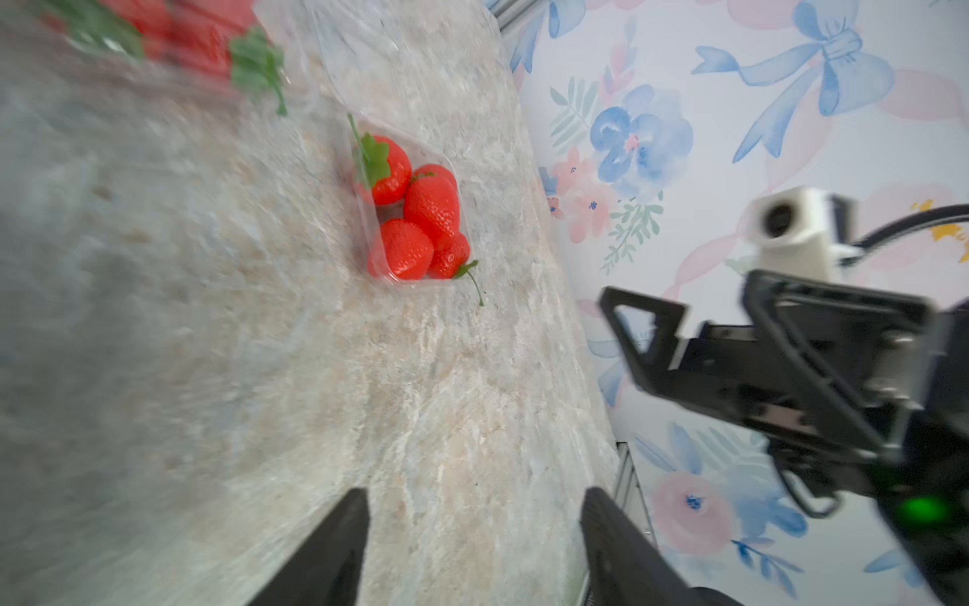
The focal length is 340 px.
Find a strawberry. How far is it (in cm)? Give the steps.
Pixel: (409, 251)
Edges: (393, 275), (413, 224)
Span in pixels = √((413 - 393)² + (275 - 224)²) = 55 px
Physical span ≈ 3.4 cm
Distance = focal length · physical span / span in pixels = 340 · 3.4 / 55 = 21.0 cm
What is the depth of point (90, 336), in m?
0.114
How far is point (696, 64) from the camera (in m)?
0.477
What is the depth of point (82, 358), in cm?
11.2
